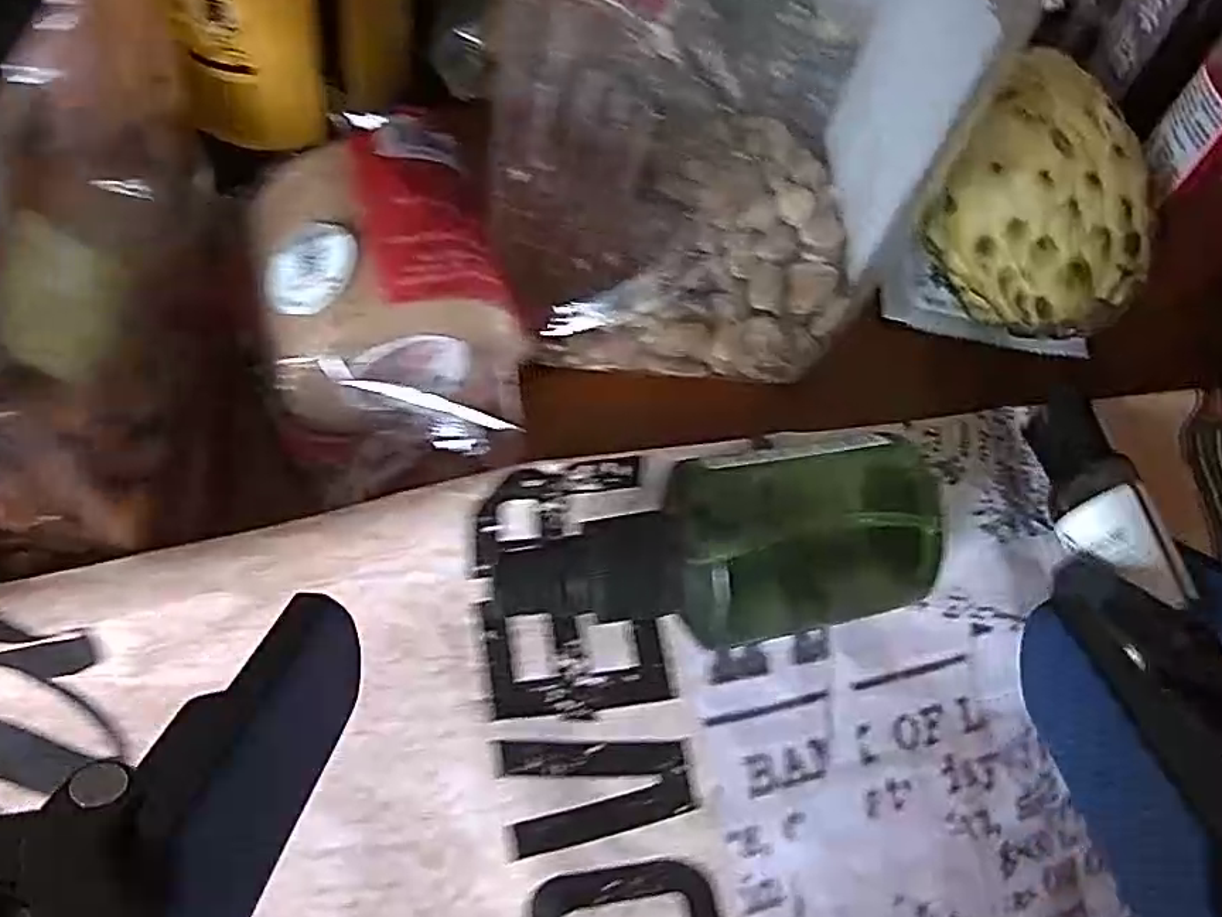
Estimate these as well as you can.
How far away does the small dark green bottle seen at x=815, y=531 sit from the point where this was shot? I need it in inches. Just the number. 6.9
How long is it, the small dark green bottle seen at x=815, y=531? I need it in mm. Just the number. 96
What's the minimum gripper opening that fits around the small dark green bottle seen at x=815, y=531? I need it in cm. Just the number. 3.9
